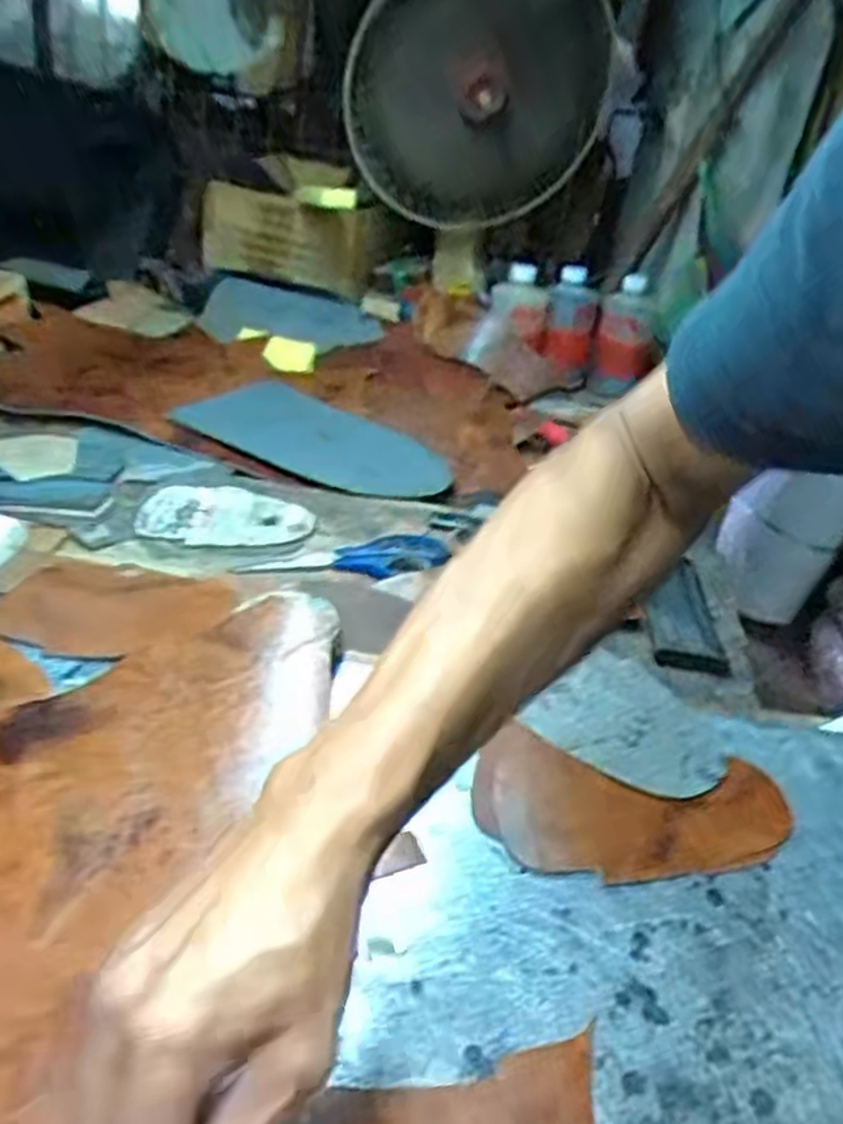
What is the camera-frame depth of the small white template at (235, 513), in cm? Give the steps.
Edge pixels: (135, 516), (315, 516)
Real span across the view ~ 16.4 cm
Span in pixels = 315 - 135 = 180 px
Focal length ~ 850 px
Distance = focal length * real span / span in pixels = 850 * 16.4 / 180 = 77.4 cm
